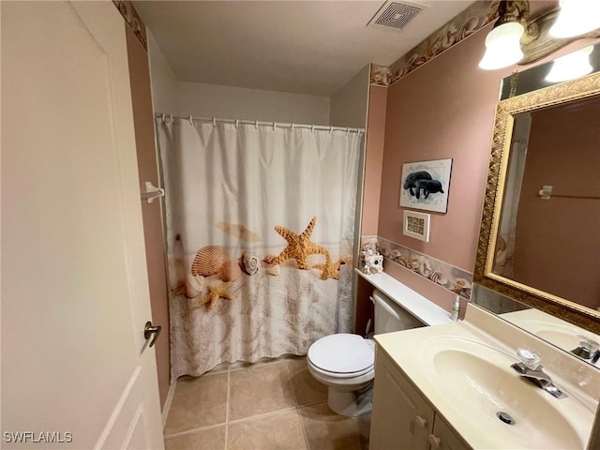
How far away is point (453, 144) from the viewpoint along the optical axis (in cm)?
133

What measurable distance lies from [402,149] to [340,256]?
90 cm

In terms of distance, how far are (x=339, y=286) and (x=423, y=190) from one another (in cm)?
99

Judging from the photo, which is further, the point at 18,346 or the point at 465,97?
the point at 465,97

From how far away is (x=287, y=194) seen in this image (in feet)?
5.98

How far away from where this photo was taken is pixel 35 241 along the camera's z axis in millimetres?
453

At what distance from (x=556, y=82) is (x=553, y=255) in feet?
2.07

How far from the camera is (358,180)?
1957 mm

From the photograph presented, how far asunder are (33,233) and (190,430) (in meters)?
1.62

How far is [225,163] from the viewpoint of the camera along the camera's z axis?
1656 mm

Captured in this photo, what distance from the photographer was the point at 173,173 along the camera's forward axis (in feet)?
5.28

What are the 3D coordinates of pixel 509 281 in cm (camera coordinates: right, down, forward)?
(89, 24, 105)

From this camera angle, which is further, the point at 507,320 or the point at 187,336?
the point at 187,336

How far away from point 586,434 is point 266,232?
1607 mm

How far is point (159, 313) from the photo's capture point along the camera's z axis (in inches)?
60.5

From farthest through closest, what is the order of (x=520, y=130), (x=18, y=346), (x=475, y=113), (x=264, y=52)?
(x=264, y=52), (x=475, y=113), (x=520, y=130), (x=18, y=346)

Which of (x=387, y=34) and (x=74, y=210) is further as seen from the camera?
(x=387, y=34)

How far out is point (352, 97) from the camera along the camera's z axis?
2037 mm

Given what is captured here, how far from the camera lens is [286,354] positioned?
2092mm

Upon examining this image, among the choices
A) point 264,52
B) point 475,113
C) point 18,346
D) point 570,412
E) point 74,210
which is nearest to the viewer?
point 18,346

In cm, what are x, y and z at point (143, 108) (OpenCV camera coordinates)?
(-83, -62, 132)

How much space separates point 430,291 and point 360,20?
1.55m

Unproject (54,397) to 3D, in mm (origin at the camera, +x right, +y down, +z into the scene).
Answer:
(-477, 337, 486)
